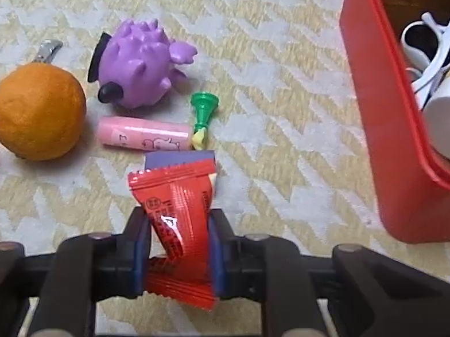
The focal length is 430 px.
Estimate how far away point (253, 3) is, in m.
0.32
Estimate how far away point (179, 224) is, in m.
0.14
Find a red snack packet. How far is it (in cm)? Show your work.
Location: (174, 196)
Opposite edges: (170, 296), (171, 167)
Size in pixels = sqrt((171 - 170)^2 + (296 - 167)^2) = 129 px
Physical size ≈ 4.5 cm
Distance from the camera = focal length * physical size / size in pixels = 430 * 4.5 / 129 = 15.0 cm
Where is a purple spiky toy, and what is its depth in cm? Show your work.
Location: (132, 65)
Opposite edges: (109, 102), (162, 28)
Size in pixels = sqrt((162 - 109)^2 + (102 - 28)^2) = 91 px
Physical size ≈ 5.2 cm
Distance from the camera = focal length * physical size / size in pixels = 430 * 5.2 / 91 = 24.6 cm
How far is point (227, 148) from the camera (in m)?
0.24
